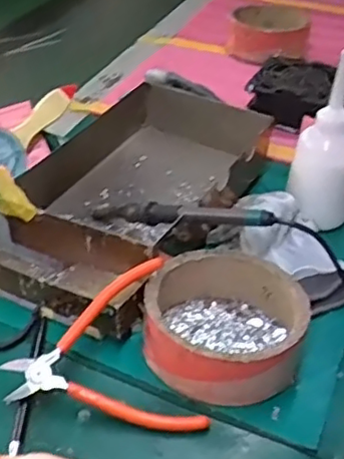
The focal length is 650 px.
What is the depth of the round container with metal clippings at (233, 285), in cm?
51.4
